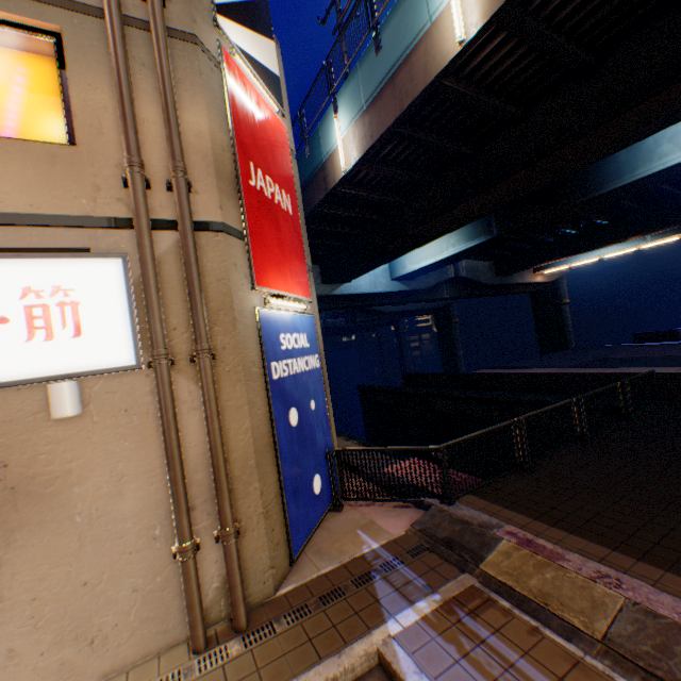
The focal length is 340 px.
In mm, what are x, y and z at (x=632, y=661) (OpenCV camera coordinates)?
(2955, 3246, 3445)

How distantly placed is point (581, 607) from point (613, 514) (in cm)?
238

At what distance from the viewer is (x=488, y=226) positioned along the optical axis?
16875 mm

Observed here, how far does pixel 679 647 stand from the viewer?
3402 millimetres

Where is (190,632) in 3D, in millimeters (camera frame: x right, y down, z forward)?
(-1924, 3760, 4383)

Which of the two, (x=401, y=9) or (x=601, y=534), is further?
(x=401, y=9)

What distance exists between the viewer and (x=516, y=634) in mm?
3977

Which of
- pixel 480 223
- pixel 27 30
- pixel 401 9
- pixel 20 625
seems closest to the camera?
pixel 20 625

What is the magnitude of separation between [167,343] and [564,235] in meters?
27.9

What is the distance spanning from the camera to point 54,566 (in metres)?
4.07

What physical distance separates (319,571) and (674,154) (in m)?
15.5

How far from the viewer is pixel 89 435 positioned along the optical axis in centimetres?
433

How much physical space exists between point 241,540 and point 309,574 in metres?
1.41

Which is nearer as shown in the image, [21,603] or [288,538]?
[21,603]

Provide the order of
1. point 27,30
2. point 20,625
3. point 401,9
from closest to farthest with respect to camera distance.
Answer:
1. point 20,625
2. point 27,30
3. point 401,9

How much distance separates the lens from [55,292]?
4105 millimetres

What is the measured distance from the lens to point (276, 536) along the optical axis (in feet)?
18.0

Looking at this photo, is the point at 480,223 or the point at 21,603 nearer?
the point at 21,603

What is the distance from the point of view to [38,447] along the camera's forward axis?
409 centimetres

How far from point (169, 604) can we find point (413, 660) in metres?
3.20

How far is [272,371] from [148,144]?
3.91 meters

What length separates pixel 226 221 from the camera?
5422mm

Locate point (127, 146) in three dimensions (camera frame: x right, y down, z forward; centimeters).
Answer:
(-281, -256, 448)
